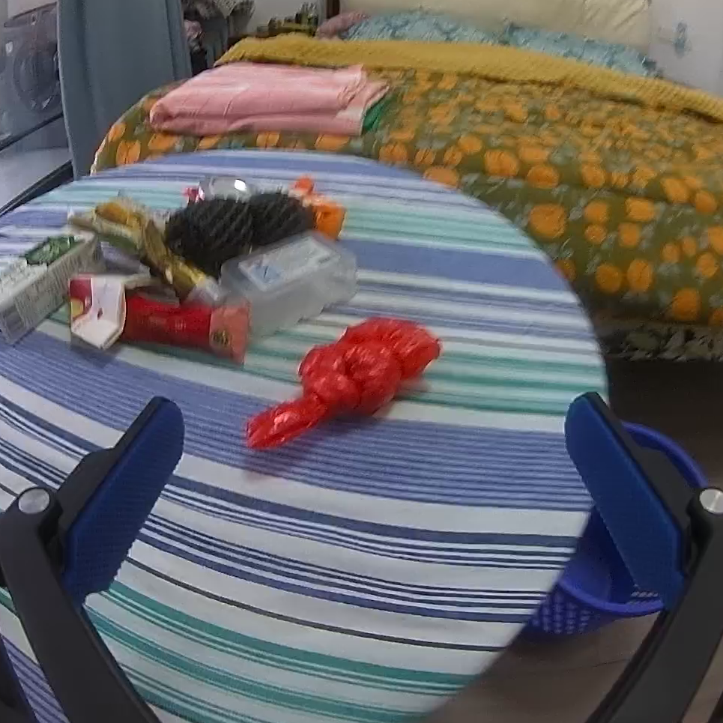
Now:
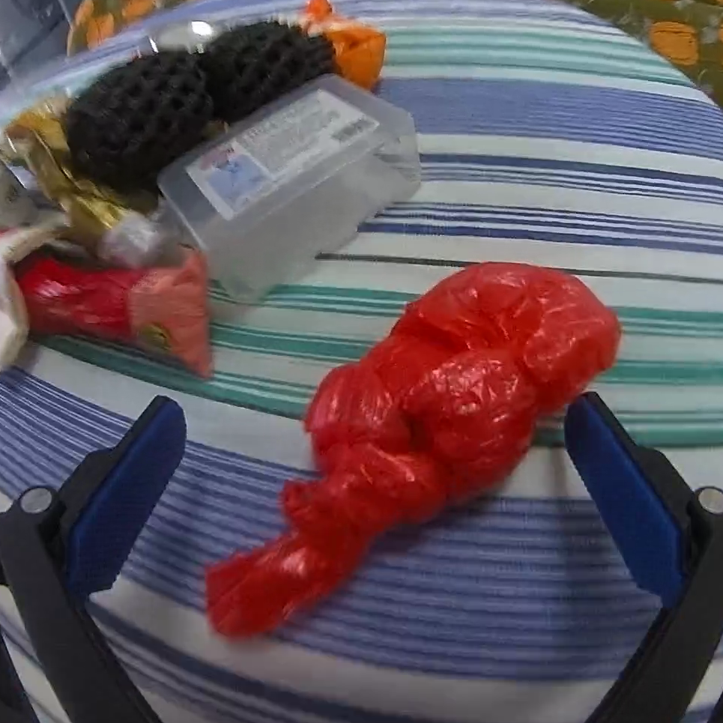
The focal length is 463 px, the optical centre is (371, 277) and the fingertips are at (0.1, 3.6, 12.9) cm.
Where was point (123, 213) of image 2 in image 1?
[203, 278]
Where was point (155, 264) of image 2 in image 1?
[222, 304]
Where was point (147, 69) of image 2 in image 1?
[224, 207]
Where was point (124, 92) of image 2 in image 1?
[214, 216]
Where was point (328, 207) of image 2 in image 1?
[307, 297]
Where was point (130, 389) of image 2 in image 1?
[193, 367]
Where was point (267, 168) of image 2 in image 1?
[282, 271]
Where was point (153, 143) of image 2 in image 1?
[223, 247]
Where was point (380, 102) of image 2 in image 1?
[340, 247]
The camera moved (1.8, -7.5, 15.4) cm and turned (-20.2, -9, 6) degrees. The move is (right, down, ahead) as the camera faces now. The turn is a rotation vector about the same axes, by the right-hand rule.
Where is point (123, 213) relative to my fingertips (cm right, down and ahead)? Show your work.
Same point in image 1: (203, 278)
Lens distortion: too large to triangulate
Depth by eye ≈ 14.9 cm
Right of the camera ≈ -9.0 cm
Down from the camera ≈ -2.3 cm
Offset = (right, down, depth) - fingertips = (-9.0, -2.3, 14.9) - (0.1, 3.6, 12.9) = (-9.1, -5.9, 2.0) cm
If I closed now, would that point be between the fingertips? no
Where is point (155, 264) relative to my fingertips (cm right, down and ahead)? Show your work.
Same point in image 1: (222, 304)
Lens distortion: large, but it mostly cancels out here
Corrected for the turn = (222, 304) rotated by (20.2, 9, -6) degrees = (291, 151)
Parallax in x = 291 - 155 = 136 px
Pixels from centre = 291 - 371 = -80 px
Depth = (focal length * move right - pixels from centre * move ahead) / parallax = (463 * 1.8 - (-80) * 15.4) / 136 = (833.4 - (-1232)) / 136 = 2065.4 / 136 = 15.2 cm
Right of the camera ≈ -7.8 cm
Down from the camera ≈ -0.5 cm
Offset = (right, down, depth) - fingertips = (-7.8, -0.5, 15.2) - (0.1, 3.6, 12.9) = (-7.9, -4.1, 2.3) cm
If I closed now, would that point be between the fingertips? no
